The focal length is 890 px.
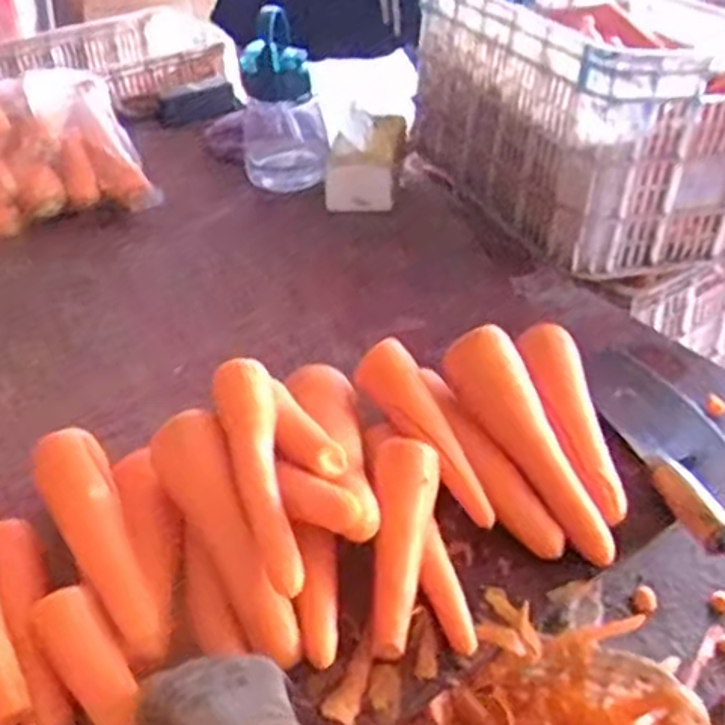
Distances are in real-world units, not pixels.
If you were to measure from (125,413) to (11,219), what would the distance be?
389mm

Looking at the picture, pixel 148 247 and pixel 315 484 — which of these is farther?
pixel 148 247

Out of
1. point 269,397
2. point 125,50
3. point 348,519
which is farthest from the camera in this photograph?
point 125,50

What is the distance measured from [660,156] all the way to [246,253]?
0.476m

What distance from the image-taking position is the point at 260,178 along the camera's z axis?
117.9 centimetres

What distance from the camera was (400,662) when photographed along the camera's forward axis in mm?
612

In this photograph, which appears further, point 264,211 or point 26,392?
point 264,211

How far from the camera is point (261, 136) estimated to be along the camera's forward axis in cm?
119.2

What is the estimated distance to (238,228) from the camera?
1072 mm

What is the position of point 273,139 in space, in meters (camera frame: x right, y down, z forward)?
(-0.120, -0.301, 1.195)

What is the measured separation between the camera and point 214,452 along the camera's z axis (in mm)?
656

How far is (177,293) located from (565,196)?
443mm

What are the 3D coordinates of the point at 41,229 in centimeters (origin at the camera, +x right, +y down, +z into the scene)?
(-40.8, -16.9, 114.8)

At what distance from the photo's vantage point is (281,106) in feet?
3.838

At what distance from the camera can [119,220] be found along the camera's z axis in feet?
3.724

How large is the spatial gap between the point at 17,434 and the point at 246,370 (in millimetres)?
274

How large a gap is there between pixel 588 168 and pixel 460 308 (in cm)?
20.8

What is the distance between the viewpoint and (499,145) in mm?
1118

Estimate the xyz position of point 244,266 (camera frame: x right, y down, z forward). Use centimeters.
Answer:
(-13.2, -10.9, 100.8)

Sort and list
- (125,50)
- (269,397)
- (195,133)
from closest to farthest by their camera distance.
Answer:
(269,397), (195,133), (125,50)

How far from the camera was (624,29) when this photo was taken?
1.125 meters

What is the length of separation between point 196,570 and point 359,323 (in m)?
0.394

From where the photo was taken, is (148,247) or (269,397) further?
(148,247)
